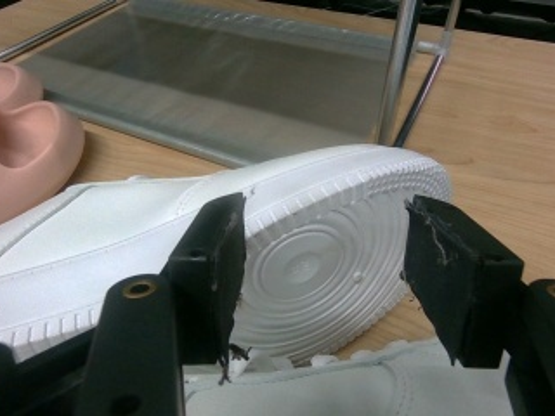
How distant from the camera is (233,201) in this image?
0.106 m

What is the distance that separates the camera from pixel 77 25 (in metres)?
0.519

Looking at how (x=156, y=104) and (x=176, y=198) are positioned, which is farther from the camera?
(x=156, y=104)

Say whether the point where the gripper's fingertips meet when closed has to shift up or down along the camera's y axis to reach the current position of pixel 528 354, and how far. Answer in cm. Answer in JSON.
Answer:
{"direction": "down", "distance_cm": 2.0}

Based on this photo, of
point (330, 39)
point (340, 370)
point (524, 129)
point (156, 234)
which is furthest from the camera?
point (330, 39)

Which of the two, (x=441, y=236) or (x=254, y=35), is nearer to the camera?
(x=441, y=236)

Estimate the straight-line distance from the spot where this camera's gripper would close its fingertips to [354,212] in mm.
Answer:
46

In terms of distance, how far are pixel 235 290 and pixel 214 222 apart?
0.055ft

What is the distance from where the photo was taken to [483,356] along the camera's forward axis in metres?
0.075

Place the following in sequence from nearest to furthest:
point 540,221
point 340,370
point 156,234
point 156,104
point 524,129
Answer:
point 340,370
point 156,234
point 540,221
point 524,129
point 156,104

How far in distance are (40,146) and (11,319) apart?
21.5cm

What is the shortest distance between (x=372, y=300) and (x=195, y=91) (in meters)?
0.291

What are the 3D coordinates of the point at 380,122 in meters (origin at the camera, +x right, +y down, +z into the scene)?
(0.061, -0.051, 0.222)

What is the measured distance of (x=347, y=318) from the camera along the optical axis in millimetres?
190

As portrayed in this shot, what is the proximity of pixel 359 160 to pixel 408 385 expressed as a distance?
0.284 ft

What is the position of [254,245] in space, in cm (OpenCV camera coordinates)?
(-0.9, 1.4, 14.3)

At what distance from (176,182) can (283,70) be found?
26.7 centimetres

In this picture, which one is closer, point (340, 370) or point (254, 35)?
point (340, 370)

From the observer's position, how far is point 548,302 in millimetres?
64

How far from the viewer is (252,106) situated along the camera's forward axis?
36.5cm

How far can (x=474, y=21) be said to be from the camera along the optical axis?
1744 millimetres

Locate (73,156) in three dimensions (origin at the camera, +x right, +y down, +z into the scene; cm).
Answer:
(-16.6, -4.2, 31.1)

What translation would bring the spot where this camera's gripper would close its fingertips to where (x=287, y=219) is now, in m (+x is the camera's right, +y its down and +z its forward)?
(-0.009, -0.002, 0.030)

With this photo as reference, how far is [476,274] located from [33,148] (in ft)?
1.113

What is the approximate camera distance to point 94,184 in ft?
0.666

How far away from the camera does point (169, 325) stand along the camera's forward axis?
0.061 meters

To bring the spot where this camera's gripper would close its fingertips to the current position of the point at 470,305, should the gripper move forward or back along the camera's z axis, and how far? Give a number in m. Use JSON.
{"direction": "back", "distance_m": 0.039}
